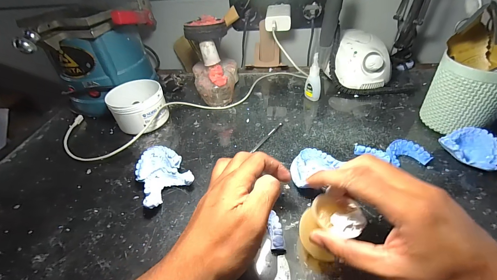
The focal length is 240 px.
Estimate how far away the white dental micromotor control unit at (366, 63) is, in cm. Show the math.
Edge pixels: (362, 30), (362, 89)
Physical span: about 12.1 cm
Span in pixels = 89 - 30 = 59 px
Distance = focal length * physical span / span in pixels = 240 * 12.1 / 59 = 49.2 cm
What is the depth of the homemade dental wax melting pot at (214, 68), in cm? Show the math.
Edge pixels: (203, 16), (222, 106)
Physical span: about 17.4 cm
Span in pixels = sqrt((222 - 203)^2 + (106 - 16)^2) = 92 px
Distance = focal length * physical span / span in pixels = 240 * 17.4 / 92 = 45.4 cm
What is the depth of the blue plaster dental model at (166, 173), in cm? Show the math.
Edge pixels: (142, 204), (191, 171)
Physical span: about 8.1 cm
Span in pixels = sqrt((191 - 142)^2 + (204 - 171)^2) = 59 px
Distance = focal length * physical span / span in pixels = 240 * 8.1 / 59 = 32.9 cm
